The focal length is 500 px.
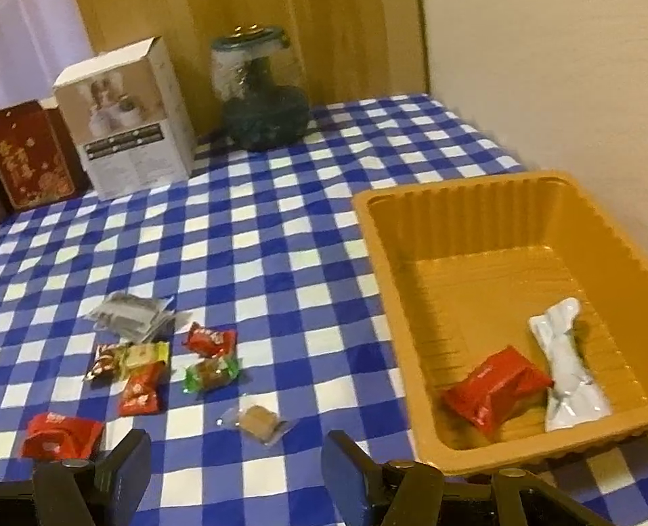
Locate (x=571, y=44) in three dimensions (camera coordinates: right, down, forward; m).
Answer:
(0.256, -0.222, 0.434)

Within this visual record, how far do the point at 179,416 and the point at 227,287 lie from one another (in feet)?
0.494

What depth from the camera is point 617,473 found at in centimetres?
26.9

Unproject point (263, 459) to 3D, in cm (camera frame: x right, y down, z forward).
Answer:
(-3.8, 13.0, 31.6)

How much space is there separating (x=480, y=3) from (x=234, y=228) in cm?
43.5

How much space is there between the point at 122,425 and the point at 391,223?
0.927ft

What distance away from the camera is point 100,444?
0.338 meters

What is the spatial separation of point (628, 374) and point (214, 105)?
0.677m

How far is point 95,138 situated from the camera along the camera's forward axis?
614 millimetres

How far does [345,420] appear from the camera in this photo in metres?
0.335

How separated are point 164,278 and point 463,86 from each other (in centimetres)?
51.5

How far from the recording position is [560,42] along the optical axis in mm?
453

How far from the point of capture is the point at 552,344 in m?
0.341

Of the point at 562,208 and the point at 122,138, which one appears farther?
the point at 122,138

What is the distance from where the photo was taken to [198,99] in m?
0.754

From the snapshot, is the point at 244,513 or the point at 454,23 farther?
the point at 454,23

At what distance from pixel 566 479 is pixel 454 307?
0.174 meters

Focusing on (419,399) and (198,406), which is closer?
(419,399)

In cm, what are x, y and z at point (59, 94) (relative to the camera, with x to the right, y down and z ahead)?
(-33.1, -22.9, 57.0)

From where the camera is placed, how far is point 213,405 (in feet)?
1.174

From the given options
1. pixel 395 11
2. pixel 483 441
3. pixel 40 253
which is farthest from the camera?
pixel 395 11

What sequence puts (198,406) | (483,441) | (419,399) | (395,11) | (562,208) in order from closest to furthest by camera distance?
(419,399) → (483,441) → (198,406) → (562,208) → (395,11)

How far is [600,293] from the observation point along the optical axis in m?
0.382
